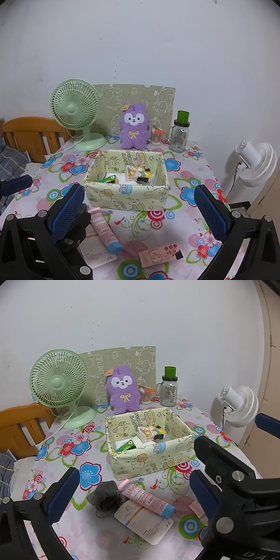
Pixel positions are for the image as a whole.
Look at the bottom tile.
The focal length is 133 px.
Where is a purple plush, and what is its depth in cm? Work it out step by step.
Pixel: (123, 390)
Endpoints: (108, 393), (137, 386)
Span in pixels = sqrt((137 - 108)^2 + (393 - 386)^2) = 30 px
Actual span ≈ 13.3 cm
Depth = focal length * actual span / span in pixels = 133 * 13.3 / 30 = 59.0 cm
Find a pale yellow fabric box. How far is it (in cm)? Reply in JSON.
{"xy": [155, 455], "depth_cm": 27.4}
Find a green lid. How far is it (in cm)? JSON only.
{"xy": [170, 372], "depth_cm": 52.4}
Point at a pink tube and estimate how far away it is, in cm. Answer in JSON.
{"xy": [146, 498], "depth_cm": 24.6}
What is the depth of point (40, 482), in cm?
29.9
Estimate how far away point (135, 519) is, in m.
0.219
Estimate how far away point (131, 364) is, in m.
0.595
